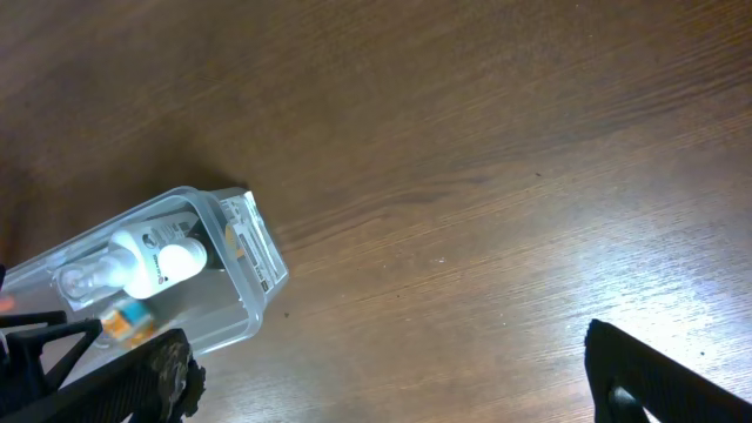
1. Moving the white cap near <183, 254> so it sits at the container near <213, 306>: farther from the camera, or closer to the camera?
Farther
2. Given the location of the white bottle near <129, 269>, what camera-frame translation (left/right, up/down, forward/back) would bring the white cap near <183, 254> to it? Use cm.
5 centimetres left, 1 centimetre down, 2 centimetres forward
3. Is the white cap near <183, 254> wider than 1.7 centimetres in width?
Yes
